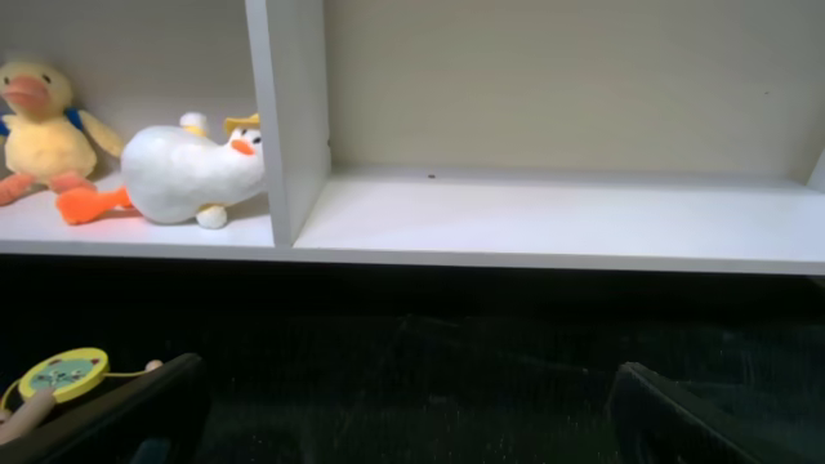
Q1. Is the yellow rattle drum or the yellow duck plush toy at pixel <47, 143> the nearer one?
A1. yellow rattle drum

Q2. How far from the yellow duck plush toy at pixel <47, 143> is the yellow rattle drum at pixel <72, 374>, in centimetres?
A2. 21.0

